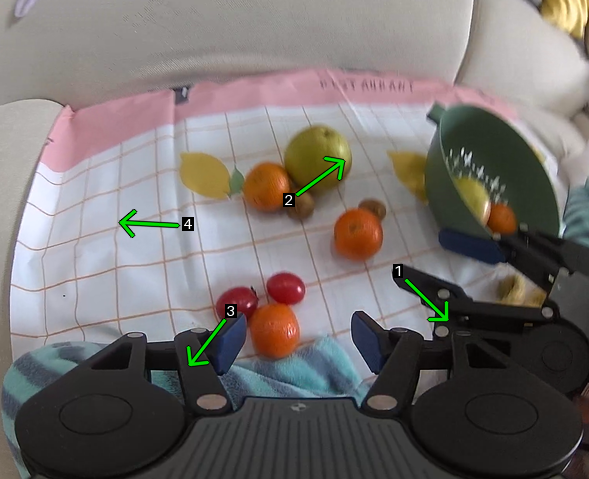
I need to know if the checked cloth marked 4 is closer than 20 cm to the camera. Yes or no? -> No.
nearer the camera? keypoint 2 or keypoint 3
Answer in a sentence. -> Between keypoint 2 and keypoint 3, the one more in the foreground is keypoint 3.
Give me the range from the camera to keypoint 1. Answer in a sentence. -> From where the picture was taken, keypoint 1 is about 13 cm away.
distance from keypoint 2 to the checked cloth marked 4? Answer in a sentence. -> The estimated distance from the checked cloth marked 4 to keypoint 2 is 22 cm.
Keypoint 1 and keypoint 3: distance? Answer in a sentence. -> The distance separating keypoint 1 and keypoint 3 is roughly 12 cm.
